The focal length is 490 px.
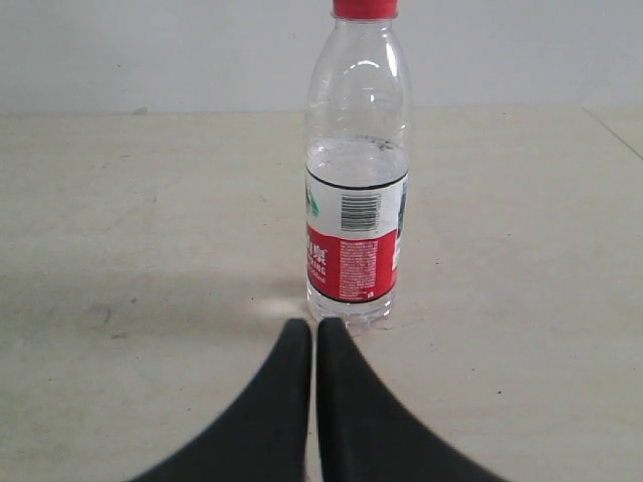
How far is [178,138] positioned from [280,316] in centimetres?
35.2

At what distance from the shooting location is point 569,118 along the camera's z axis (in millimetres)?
659

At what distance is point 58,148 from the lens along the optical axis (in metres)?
0.606

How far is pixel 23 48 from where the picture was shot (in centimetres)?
63.2

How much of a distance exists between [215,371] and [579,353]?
9.42 inches

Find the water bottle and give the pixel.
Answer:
[357, 192]

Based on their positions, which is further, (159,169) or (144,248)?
(159,169)

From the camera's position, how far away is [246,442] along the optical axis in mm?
68

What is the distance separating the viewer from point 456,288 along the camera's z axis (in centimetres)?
38.4

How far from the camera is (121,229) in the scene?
0.458m

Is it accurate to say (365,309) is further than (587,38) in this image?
No

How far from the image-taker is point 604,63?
0.656 metres

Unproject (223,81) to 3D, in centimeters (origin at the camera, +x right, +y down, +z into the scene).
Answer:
(-12.9, -18.6, 66.4)

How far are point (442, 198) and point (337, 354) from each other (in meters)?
0.420

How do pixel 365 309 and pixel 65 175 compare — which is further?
pixel 65 175

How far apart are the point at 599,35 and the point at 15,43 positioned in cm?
73.7

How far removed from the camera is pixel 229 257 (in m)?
0.420

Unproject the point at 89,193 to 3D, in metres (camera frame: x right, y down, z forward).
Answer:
(-0.236, -0.028, 0.512)
